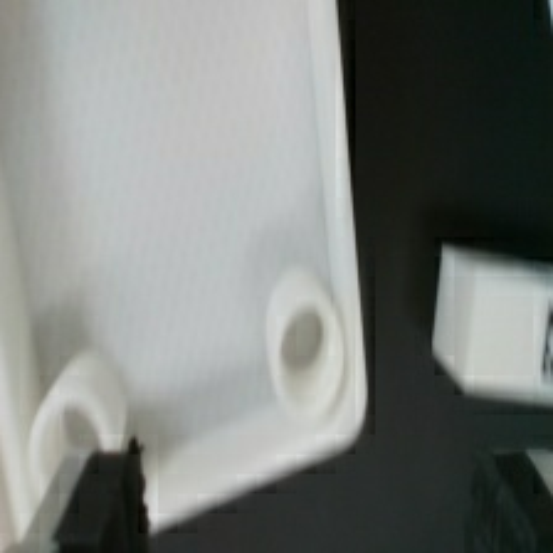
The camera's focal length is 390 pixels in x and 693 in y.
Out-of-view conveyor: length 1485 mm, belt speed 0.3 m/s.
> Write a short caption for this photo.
White rings in a tray on a dark surface
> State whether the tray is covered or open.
Open
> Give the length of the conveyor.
1485 mm
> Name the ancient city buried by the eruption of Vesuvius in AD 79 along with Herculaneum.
Pompeii
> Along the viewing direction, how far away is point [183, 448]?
19.5 centimetres
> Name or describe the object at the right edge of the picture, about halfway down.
A white block with a dark marking
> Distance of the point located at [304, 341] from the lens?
19.8 centimetres
